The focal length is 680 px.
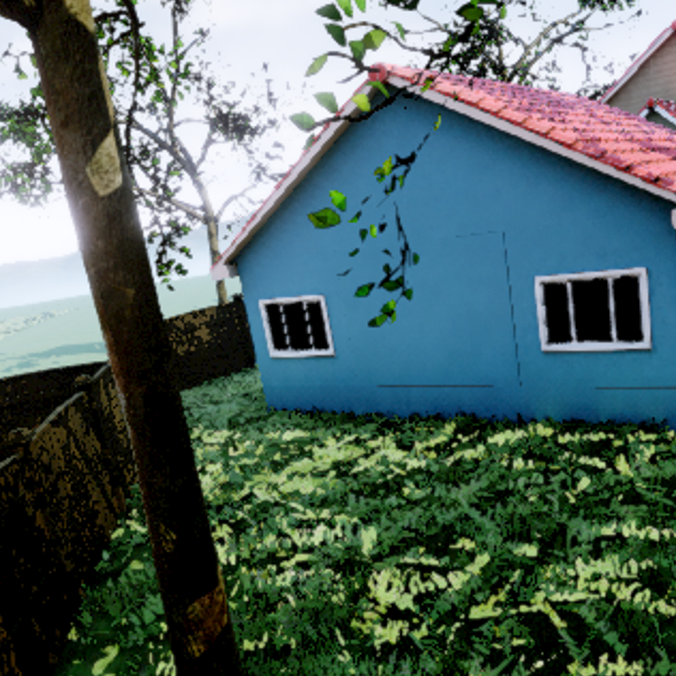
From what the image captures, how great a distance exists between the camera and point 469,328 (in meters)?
13.4

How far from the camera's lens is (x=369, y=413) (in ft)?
50.4

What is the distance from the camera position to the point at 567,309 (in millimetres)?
12124

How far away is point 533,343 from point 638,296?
213 cm

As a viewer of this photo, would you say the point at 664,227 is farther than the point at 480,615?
Yes

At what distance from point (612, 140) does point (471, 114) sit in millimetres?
3002

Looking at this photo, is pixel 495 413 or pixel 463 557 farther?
pixel 495 413

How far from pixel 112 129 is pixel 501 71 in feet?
124

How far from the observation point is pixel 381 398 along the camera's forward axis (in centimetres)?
1520

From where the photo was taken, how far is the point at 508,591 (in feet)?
24.2

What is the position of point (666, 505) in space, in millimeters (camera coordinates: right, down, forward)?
(4773, 2438, 9303)

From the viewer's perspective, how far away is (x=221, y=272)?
665 inches

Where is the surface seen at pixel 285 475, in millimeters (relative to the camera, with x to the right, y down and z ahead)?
(-879, 2467, 12079)

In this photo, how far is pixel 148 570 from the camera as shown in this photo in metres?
9.64

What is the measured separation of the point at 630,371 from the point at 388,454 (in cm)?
464

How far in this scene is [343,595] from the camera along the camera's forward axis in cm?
794

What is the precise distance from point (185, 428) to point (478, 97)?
902cm

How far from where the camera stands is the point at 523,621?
289 inches

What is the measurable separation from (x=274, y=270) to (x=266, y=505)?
6.70 m

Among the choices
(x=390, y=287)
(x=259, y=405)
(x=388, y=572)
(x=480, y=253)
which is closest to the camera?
(x=390, y=287)

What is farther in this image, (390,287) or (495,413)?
(495,413)

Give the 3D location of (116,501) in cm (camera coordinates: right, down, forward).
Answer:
(-376, 286, 1208)

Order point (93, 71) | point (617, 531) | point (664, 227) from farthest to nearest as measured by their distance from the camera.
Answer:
point (664, 227), point (617, 531), point (93, 71)
